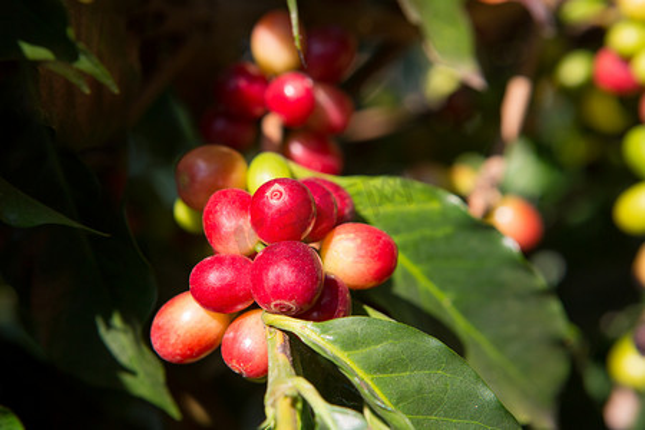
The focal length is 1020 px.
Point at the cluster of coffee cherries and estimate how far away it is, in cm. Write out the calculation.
Location: (265, 257)
Endpoints: (159, 354), (343, 188)
Size in pixels = √((343 - 159)² + (354 - 188)²) = 248 px
True size ≈ 4.6 cm
Distance from the camera = focal length · true size / size in pixels = 1020 · 4.6 / 248 = 18.9 cm
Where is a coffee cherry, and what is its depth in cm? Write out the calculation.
Location: (187, 330)
Endpoints: (151, 336), (230, 321)
Size in pixels = √((230 - 151)² + (336 - 321)²) = 80 px
True size ≈ 1.5 cm
Distance from the camera = focal length · true size / size in pixels = 1020 · 1.5 / 80 = 19.1 cm
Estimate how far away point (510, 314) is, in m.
0.23
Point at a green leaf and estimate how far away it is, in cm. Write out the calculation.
Location: (136, 363)
Endpoints: (101, 316), (177, 419)
Size in pixels = √((177 - 101)² + (419 - 316)²) = 128 px
True size ≈ 2.7 cm
Distance from the camera = focal length · true size / size in pixels = 1020 · 2.7 / 128 = 21.5 cm
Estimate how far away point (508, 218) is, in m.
0.28
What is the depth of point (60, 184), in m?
0.22
